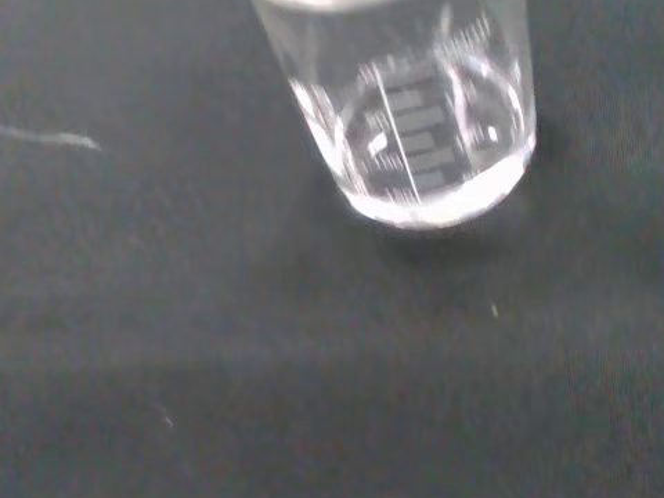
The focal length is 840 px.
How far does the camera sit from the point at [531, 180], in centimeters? About 25.6 cm
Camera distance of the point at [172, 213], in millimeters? About 286 mm
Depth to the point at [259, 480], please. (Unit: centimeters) About 23.0 cm
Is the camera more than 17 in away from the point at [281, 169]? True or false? False
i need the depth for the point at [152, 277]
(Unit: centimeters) About 27.5 cm
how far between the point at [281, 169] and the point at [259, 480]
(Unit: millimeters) About 105 mm
